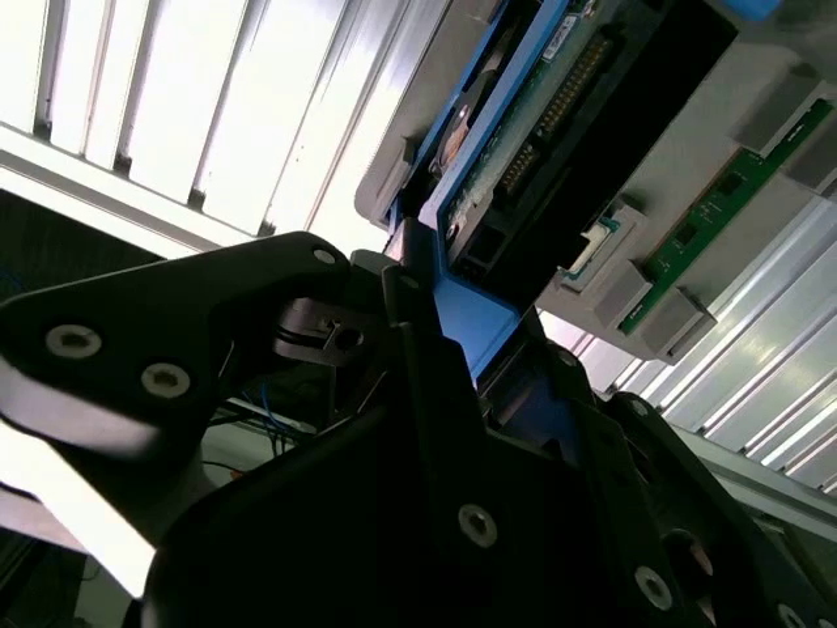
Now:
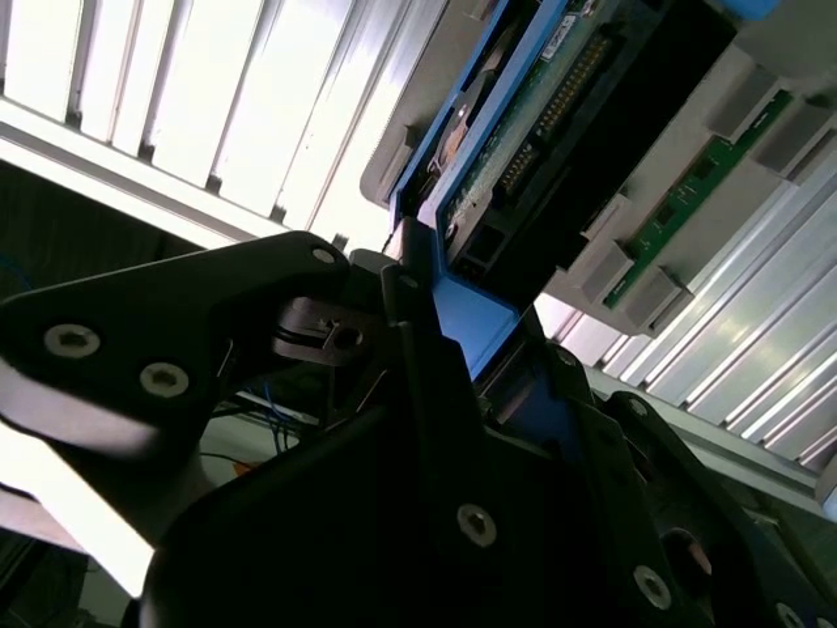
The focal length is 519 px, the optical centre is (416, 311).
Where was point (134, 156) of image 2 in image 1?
[109, 169]
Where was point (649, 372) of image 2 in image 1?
[664, 396]
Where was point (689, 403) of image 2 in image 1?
[707, 429]
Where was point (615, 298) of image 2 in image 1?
[631, 324]
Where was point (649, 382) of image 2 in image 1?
[664, 407]
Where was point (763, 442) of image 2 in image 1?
[783, 470]
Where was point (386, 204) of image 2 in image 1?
[383, 221]
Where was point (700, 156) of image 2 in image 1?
[725, 170]
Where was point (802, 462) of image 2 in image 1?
[825, 490]
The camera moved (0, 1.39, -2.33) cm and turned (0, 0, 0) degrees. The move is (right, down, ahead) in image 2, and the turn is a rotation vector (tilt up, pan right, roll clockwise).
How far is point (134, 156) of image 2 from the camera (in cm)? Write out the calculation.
Match in image 1: (109, 169)
Lens distortion: small
Without the rotation = (109, 169) rotated by (0, 0, 0) degrees = (109, 169)
Parallax in x = 109 - 134 = -25 px
Pixels from centre = 109 - 416 = -307 px
Depth = (focal length * move right - pixels from centre * move ahead) / parallax = (519 * 0 - (-307) * (-2.33)) / (-25) = (0 - 715.31) / (-25) = -715.31 / (-25) = 28.6 cm
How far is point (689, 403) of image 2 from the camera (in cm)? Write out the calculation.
Match in image 1: (707, 429)
Lens distortion: small
Without the rotation = (707, 429) rotated by (0, 0, 0) degrees = (707, 429)
Parallax in y = 429 - 403 = 26 px
Pixels from centre = 429 - 311 = 118 px
Depth = (focal length * move down - pixels from centre * move ahead) / parallax = (519 * 1.39 - 118 * (-2.33)) / 26 = (721.41 - (-274.94)) / 26 = 996.35 / 26 = 38.3 cm
